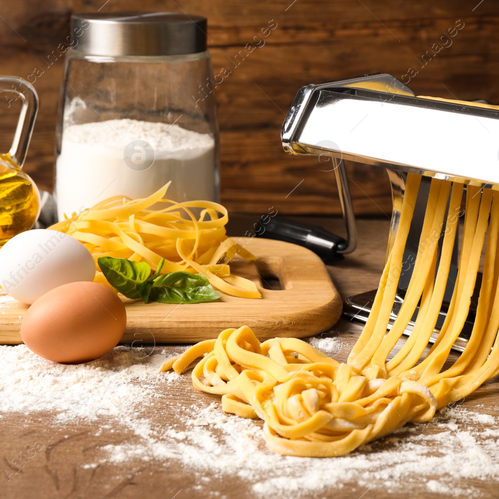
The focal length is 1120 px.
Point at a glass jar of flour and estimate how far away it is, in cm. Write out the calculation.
Pixel: (135, 111)
Edge pixels: (124, 194), (150, 13)
Apparent size = sqrt((150 - 124)^2 + (194 - 13)^2) = 183 px
Physical size ≈ 12.5 cm
Depth = focal length * physical size / apparent size = 1120 * 12.5 / 183 = 76.5 cm
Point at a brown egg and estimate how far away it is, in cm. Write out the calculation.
Pixel: (74, 322)
Edge pixels: (20, 335), (126, 311)
Apparent size = sqrt((126 - 20)^2 + (335 - 311)^2) = 109 px
Physical size ≈ 5.7 cm
Depth = focal length * physical size / apparent size = 1120 * 5.7 / 109 = 58.6 cm
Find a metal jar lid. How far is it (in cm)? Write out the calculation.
Pixel: (138, 33)
Edge pixels: (72, 33), (205, 34)
Apparent size = sqrt((205 - 72)^2 + (34 - 33)^2) = 133 px
Physical size ≈ 8.7 cm
Depth = focal length * physical size / apparent size = 1120 * 8.7 / 133 = 73.3 cm
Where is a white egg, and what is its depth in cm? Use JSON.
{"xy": [41, 263], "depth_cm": 64.4}
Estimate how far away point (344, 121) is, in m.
0.61
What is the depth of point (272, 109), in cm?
92.4
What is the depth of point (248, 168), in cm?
94.6
